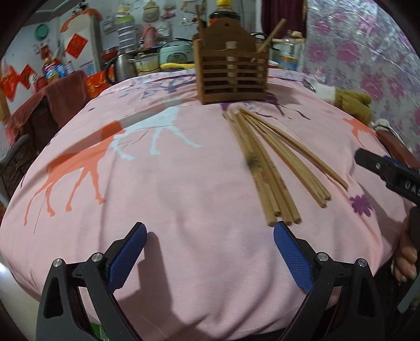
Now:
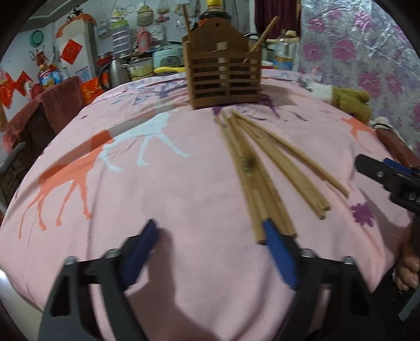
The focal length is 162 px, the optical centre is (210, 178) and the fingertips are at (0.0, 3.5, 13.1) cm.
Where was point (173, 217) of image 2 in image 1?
[187, 201]
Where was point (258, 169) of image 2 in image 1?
[265, 160]
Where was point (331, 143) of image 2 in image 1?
[332, 141]
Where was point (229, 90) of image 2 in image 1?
[236, 87]
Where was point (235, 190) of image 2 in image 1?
[245, 178]
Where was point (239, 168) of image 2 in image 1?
[248, 159]
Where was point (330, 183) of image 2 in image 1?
[331, 176]
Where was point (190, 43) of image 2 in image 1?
[201, 41]
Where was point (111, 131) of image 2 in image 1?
[121, 122]
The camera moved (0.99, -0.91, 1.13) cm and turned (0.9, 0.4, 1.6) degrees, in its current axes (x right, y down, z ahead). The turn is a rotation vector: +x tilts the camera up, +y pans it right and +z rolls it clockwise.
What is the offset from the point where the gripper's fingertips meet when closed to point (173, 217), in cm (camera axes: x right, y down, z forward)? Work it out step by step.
Same point in image 1: (187, 201)
Lens distortion: too large to triangulate
Depth by eye ≈ 12.8 cm
Right of the camera = (x − centre x) × depth / focal length = (173 − 210) × 12.8 / 162 = -2.9 cm
Down from the camera = (y − centre y) × depth / focal length = (217 − 178) × 12.8 / 162 = 3.1 cm
From the fingertips = (right, down, depth) − fingertips = (-2.9, 3.1, 12.8) − (0.0, 3.5, 13.1) = (-2.9, -0.4, -0.3) cm
Would the fingertips close on that exact spot? maybe
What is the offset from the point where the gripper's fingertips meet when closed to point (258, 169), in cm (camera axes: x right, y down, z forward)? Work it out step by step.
Same point in image 1: (265, 160)
Lens distortion: small
Corrected for the turn = (265, 160) rotated by (-0.9, -0.4, -1.6) degrees = (263, 161)
Parallax in y = 161 − 169 = -8 px, too small to triangulate
Depth by eye ≈ 16.2 cm
Right of the camera ≈ 5.0 cm
Down from the camera ≈ -0.9 cm
From the fingertips = (right, down, depth) − fingertips = (5.0, -0.9, 16.2) − (0.0, 3.5, 13.1) = (5.0, -4.4, 3.1) cm
Would the fingertips close on that exact spot? no
